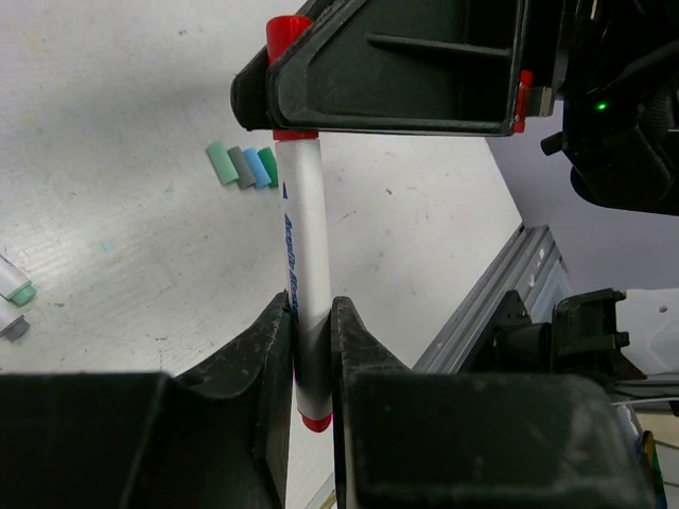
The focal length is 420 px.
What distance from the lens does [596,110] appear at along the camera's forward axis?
0.21 meters

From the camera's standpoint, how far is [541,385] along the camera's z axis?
3.4 centimetres

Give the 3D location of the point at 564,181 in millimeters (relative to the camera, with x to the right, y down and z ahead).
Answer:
(362, -119, 641)

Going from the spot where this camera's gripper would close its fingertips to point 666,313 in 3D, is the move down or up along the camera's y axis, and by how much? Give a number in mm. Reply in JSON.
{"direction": "down", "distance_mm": 31}

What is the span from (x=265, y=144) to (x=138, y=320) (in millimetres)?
171

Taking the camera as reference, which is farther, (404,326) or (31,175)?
(404,326)

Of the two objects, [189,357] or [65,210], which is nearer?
[65,210]

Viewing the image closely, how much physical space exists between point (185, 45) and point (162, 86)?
0.147 feet

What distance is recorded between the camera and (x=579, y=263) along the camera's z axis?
0.69 m

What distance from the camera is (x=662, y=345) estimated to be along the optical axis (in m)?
0.35

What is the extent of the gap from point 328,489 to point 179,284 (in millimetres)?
185

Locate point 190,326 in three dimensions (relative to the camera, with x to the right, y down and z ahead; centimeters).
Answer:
(-9.0, 4.3, 26.5)

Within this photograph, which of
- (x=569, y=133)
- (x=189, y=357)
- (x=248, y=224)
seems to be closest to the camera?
(x=569, y=133)

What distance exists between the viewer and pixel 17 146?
0.733ft

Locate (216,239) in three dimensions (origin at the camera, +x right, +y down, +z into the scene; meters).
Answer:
(-0.080, -0.014, 0.291)

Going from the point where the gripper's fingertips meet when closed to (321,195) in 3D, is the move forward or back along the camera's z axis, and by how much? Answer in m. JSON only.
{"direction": "back", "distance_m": 0.032}

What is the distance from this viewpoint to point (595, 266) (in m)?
0.68

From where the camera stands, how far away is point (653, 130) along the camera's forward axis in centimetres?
19.4

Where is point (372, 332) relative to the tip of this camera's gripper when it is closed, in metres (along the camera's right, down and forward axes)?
(0.042, 0.049, 0.222)

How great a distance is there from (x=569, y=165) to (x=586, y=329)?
0.33 metres

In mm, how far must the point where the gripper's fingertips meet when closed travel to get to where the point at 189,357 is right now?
146

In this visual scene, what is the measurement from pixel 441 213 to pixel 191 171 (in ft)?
0.99

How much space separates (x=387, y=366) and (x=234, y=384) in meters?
0.03

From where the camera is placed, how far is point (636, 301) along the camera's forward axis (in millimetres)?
379

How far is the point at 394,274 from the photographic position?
1.340 feet

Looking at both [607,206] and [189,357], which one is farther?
[189,357]

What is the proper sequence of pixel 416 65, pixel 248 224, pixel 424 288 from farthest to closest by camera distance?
1. pixel 424 288
2. pixel 248 224
3. pixel 416 65
